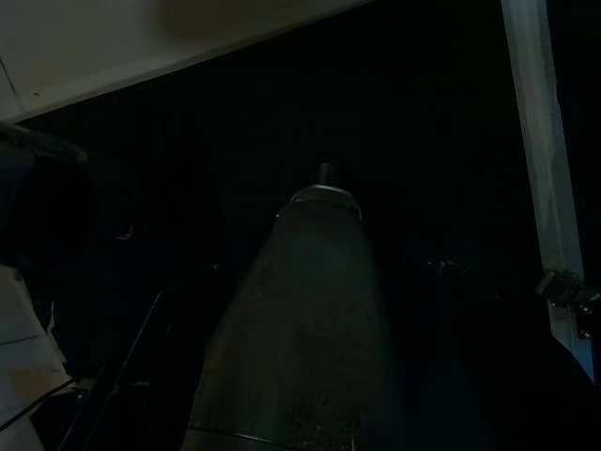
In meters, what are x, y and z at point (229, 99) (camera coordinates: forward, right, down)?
(0.393, -0.072, -0.128)

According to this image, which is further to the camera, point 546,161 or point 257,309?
point 546,161

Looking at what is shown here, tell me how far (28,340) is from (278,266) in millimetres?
483

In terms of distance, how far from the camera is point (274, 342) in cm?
10.2

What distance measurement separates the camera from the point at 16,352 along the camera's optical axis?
0.476 m

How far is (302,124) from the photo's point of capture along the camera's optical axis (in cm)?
38.8

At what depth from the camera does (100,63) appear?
40.1 centimetres

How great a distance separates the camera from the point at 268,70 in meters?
0.382

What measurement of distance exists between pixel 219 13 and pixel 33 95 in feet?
0.760

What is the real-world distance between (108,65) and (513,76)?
40.4 centimetres

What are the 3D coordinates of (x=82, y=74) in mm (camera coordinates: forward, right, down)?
(407, -232, -158)

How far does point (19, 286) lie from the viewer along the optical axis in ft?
1.486

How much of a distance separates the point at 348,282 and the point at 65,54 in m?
0.431

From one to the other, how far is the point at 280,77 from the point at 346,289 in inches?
12.13

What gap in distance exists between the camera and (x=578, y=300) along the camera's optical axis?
371 millimetres

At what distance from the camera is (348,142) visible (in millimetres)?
385

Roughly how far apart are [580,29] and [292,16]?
258 millimetres

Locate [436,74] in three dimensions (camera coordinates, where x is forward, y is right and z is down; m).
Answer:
(0.361, 0.131, -0.141)

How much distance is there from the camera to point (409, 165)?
38.2cm

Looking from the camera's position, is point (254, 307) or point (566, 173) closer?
point (254, 307)
